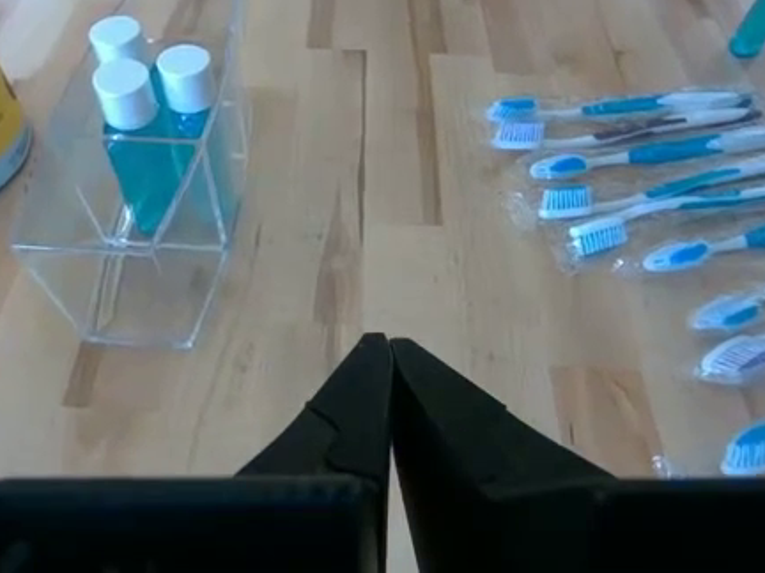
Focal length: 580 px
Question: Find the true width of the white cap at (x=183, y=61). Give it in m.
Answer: Approximately 0.02 meters

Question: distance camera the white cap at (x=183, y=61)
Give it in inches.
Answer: Approximately 9 inches

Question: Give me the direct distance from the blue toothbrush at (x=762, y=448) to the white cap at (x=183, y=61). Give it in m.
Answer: Approximately 0.29 meters

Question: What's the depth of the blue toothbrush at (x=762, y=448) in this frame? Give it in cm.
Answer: Approximately 23 centimeters

